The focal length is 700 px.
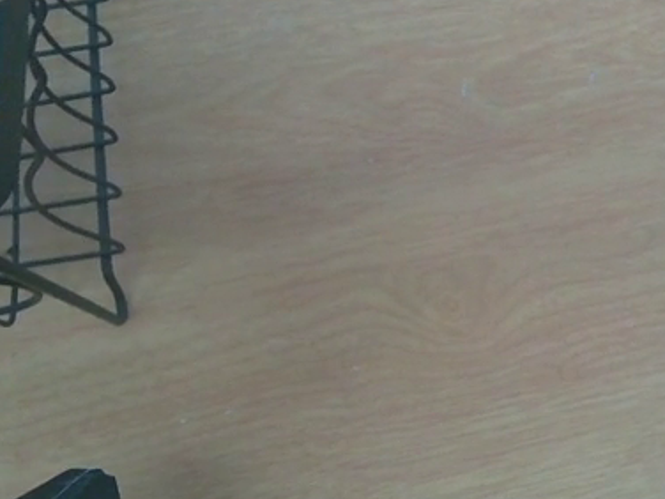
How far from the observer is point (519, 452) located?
29.0 centimetres

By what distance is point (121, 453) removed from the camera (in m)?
0.301

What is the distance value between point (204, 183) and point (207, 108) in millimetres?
40

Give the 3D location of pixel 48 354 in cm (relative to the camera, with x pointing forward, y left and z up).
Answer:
(31.6, 12.4, -4.6)

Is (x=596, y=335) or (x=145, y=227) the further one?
(x=145, y=227)

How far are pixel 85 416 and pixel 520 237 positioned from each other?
0.209 metres

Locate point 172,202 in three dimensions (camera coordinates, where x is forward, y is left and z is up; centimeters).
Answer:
(33.7, 7.4, 2.2)

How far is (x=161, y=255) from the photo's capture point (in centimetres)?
32.9

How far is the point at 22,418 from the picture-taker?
30.8cm

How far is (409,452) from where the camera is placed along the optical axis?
293mm

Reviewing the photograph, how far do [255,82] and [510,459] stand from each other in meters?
0.218

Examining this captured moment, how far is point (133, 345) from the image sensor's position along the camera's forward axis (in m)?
0.315

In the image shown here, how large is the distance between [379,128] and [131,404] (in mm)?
171

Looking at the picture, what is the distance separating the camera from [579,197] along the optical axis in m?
0.327

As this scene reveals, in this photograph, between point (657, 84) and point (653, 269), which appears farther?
point (657, 84)

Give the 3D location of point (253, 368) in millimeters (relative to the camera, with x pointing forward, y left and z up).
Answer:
(309, 34, -52)

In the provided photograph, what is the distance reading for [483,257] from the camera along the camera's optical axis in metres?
0.320

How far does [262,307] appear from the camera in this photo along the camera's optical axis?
318 mm

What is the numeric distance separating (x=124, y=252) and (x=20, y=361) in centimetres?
6.5

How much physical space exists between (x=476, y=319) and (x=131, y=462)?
161 mm
